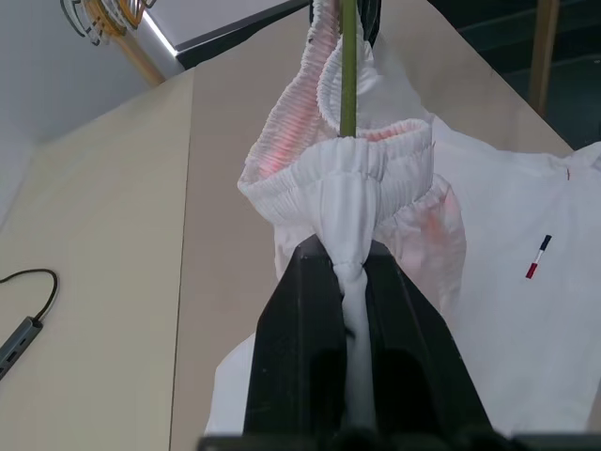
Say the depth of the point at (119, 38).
0.64 m

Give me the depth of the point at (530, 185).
0.29 m

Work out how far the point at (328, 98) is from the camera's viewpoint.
0.13 m

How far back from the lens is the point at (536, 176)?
0.30 m

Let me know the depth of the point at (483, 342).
0.24 m

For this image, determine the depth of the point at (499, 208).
0.28 m

